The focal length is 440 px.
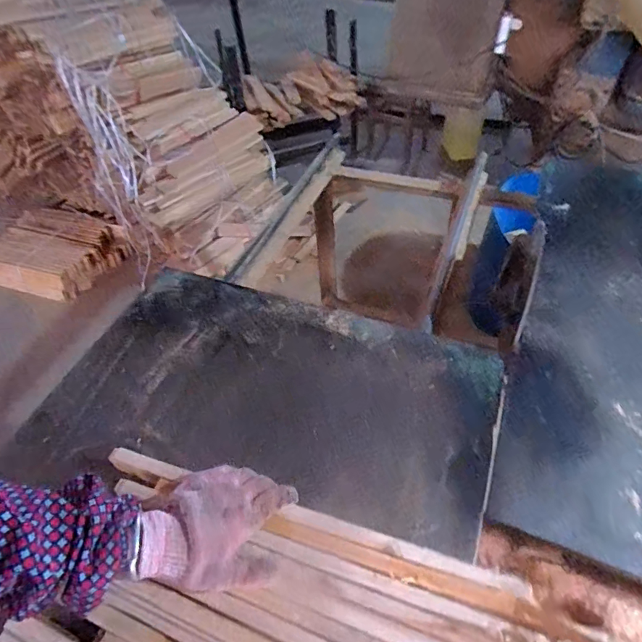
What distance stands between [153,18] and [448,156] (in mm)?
1492

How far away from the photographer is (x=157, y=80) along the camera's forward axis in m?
1.421

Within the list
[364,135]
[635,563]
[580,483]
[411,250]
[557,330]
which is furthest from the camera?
[364,135]

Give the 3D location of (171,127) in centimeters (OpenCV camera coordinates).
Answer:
(-50.7, -65.7, 147.4)

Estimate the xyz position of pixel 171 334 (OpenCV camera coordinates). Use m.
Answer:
(-0.242, 0.022, 0.703)

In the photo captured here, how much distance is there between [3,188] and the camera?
1.766 m

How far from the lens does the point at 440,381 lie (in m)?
0.628

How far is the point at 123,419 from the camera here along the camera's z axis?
616mm

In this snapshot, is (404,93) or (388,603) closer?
(388,603)

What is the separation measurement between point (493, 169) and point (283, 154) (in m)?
1.055

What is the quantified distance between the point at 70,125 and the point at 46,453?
1.265m

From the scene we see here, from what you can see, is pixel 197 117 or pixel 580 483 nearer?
pixel 580 483

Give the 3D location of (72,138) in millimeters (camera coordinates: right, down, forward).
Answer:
(-846, -621, 1483)

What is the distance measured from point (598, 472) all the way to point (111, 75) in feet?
4.933

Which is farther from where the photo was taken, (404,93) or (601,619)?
(404,93)

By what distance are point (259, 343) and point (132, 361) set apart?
194 millimetres

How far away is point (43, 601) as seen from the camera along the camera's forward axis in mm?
368

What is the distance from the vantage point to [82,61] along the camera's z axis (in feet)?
4.042

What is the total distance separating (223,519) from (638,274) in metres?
0.739

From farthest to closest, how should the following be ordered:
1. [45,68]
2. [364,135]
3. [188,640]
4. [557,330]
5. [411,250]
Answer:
[364,135] > [411,250] > [45,68] > [557,330] > [188,640]

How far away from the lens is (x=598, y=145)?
1.723 m

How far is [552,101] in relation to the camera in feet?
5.597

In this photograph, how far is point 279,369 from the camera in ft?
2.182
